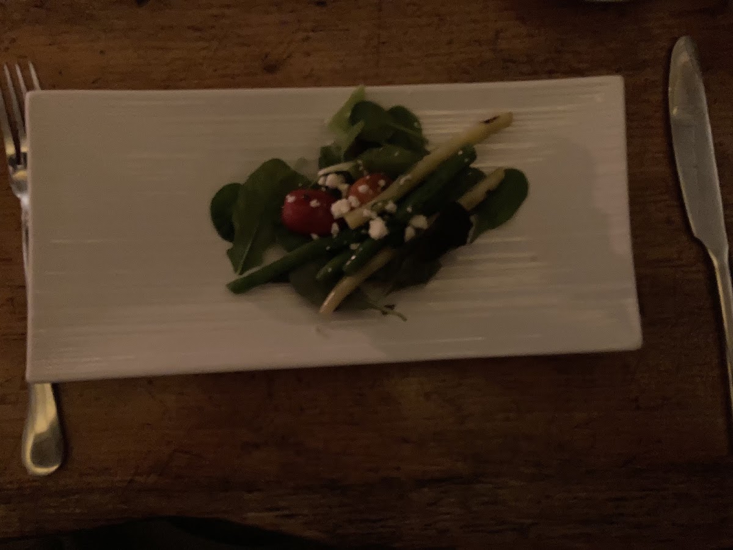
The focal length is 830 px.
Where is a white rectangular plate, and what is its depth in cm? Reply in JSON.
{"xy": [180, 270], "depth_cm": 39.6}
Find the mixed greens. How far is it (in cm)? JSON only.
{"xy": [364, 209], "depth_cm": 38.7}
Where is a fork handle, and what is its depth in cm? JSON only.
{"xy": [41, 432], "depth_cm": 40.2}
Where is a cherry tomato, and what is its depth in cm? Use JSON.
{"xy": [308, 212], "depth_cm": 39.0}
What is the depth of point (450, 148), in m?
0.401
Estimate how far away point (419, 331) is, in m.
0.396
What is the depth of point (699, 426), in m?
0.422
